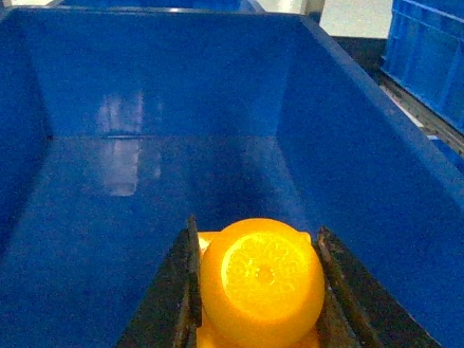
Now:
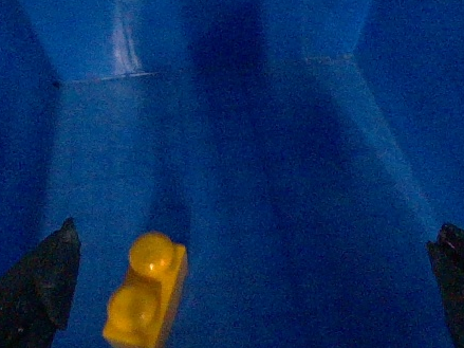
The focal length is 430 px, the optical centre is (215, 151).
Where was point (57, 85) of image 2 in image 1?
[50, 138]
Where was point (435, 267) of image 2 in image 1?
on the gripper
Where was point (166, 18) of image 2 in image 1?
[138, 96]
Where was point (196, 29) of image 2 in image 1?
[159, 106]
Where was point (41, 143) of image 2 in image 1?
[33, 170]
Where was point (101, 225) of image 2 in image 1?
[68, 226]
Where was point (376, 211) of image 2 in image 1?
hidden
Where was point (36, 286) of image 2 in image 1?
on the gripper
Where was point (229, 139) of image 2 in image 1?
[174, 181]
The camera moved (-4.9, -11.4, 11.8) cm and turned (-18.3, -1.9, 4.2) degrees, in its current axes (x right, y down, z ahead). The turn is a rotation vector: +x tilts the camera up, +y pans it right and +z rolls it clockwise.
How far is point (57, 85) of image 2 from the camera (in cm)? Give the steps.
In image 1: (50, 138)
Lens distortion: small
With the camera's turn undone = (50, 138) rotated by (18.3, 1.9, -4.2) degrees = (51, 8)
Disparity in y = 8 - 85 = -77 px
Pixels from centre = 8 - 151 = -143 px
Depth = (focal length * move down - pixels from centre * move ahead) / disparity = (430 * (-11.4) - (-143) * 11.8) / (-77) = (-4902 - (-1687.4)) / (-77) = -3214.6 / (-77) = 41.7 cm
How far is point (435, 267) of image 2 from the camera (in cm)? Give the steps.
In image 1: it moves with the camera, so can't triangulate
Depth: about 10.2 cm
